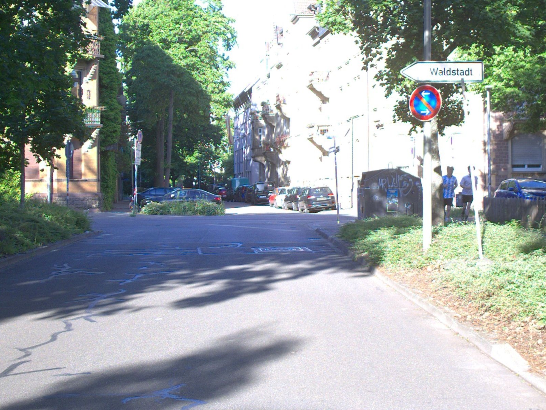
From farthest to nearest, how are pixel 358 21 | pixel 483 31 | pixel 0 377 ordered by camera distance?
pixel 358 21, pixel 483 31, pixel 0 377

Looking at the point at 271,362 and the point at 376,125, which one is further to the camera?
the point at 376,125

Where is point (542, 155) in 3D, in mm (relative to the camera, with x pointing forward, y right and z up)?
(60710, 13964, 2550)

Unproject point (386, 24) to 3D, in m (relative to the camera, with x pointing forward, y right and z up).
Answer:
(22.20, 2.16, 3.39)

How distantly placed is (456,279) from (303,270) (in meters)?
5.64

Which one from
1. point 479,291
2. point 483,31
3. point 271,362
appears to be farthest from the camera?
point 483,31

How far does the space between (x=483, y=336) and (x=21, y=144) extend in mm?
23606

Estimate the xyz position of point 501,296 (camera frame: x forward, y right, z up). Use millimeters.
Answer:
(12974, 2529, -999)

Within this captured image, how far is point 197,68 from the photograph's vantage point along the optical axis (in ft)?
259

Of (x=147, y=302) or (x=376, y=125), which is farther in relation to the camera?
(x=376, y=125)

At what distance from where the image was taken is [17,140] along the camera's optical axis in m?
33.2

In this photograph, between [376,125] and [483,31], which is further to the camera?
[376,125]

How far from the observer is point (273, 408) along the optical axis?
8226mm

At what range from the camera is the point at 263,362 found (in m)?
10.3

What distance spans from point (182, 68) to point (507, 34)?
57.9 m

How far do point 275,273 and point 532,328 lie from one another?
9762 millimetres

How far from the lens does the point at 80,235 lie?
3125cm

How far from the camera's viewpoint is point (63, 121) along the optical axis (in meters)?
32.2

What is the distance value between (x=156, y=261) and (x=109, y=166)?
3922cm

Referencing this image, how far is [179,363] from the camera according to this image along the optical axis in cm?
1017

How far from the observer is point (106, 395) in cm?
859

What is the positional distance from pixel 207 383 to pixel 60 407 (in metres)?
1.44

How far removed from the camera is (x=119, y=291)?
16972 mm
